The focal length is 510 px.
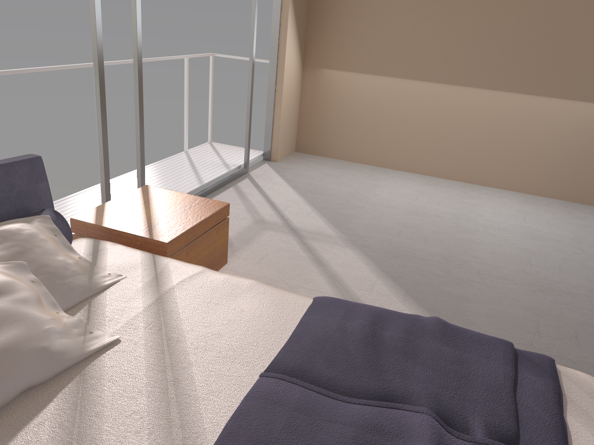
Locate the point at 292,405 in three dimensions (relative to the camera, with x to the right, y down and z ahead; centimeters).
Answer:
(-1, 51, 144)

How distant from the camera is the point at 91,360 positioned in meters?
1.57

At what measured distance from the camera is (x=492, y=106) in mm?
5385

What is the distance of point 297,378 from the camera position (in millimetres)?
1551

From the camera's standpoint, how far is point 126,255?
2.21 meters

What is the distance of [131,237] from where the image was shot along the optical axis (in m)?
2.44

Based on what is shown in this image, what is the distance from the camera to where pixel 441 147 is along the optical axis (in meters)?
5.71

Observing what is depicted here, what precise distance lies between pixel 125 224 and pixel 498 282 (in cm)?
249

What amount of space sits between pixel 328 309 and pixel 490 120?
4.24 meters

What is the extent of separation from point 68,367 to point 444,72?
494 cm

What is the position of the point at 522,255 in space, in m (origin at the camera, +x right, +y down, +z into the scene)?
(1.76, 0.26, 4.01)

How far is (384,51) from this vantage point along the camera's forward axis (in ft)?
18.3

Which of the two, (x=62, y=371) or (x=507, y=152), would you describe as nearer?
(x=62, y=371)

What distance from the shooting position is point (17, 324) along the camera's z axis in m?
1.49

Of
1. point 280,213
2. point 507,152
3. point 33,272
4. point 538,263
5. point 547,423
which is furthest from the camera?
point 507,152

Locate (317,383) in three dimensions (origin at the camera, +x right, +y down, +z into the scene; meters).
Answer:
(0.06, 0.48, 1.53)

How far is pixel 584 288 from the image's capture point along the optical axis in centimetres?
359

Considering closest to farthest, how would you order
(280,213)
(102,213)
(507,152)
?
(102,213) → (280,213) → (507,152)

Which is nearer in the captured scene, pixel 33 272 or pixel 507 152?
pixel 33 272

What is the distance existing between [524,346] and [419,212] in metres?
2.01

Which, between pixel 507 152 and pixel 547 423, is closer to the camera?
pixel 547 423

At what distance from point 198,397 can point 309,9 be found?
16.9 feet

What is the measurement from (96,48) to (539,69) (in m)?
4.20
